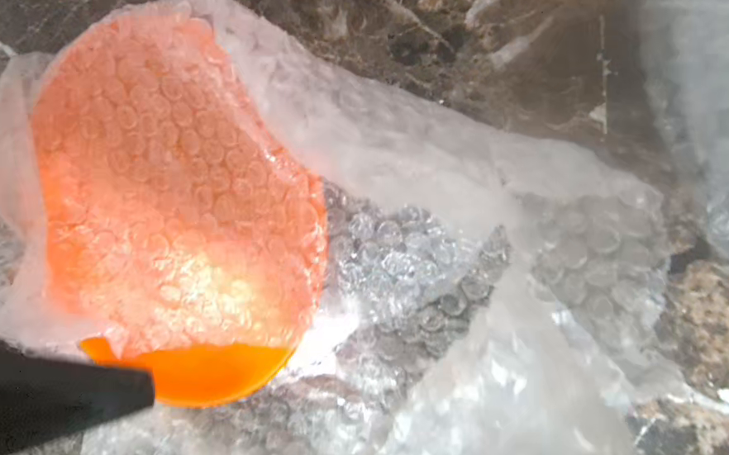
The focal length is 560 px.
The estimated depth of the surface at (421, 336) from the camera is 216 mm.
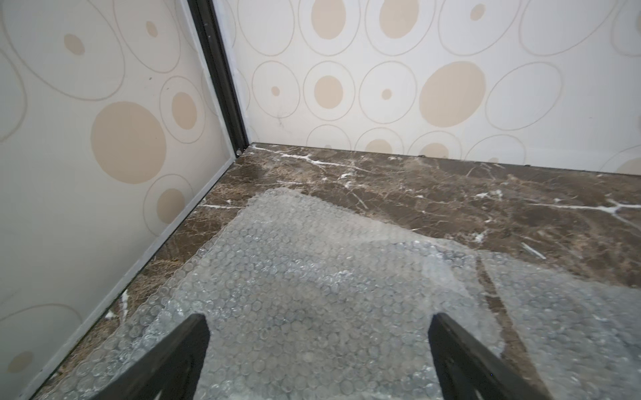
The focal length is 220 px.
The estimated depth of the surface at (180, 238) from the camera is 316 mm.
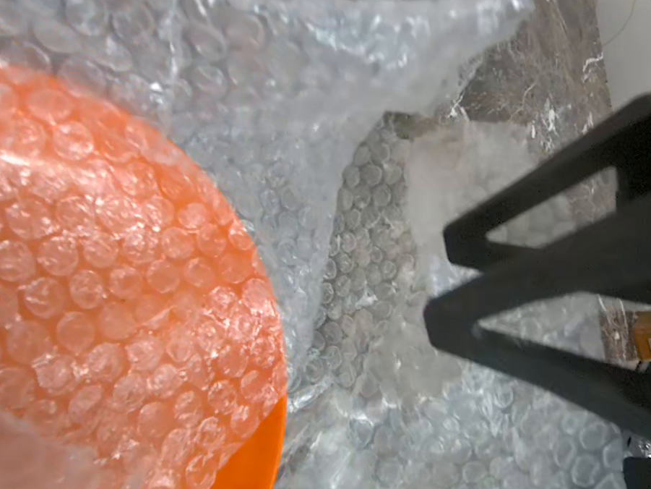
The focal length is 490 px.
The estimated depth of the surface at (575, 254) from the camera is 113 mm.
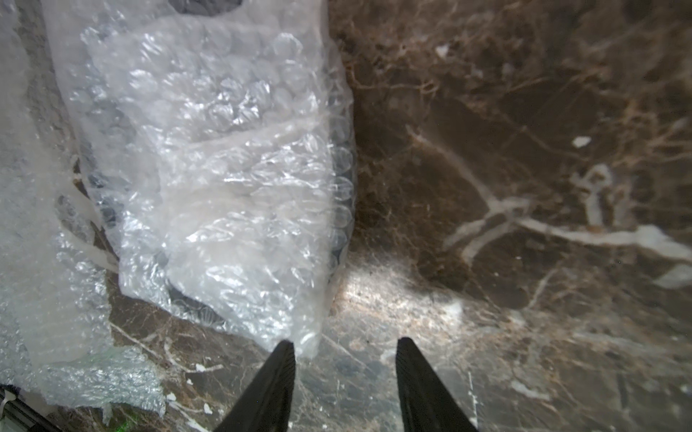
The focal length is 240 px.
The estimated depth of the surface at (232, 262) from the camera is 102 mm.
